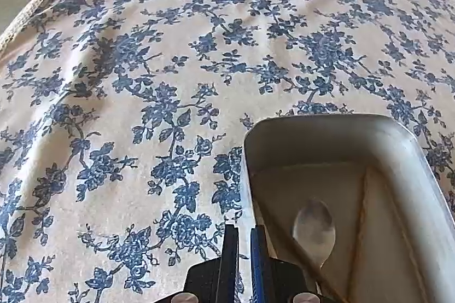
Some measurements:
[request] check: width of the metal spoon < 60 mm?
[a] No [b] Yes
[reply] b
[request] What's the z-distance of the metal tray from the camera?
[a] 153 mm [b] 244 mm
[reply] b
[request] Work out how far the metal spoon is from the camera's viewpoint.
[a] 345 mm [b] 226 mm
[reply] b
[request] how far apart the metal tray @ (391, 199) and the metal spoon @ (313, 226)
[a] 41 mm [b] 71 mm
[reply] b
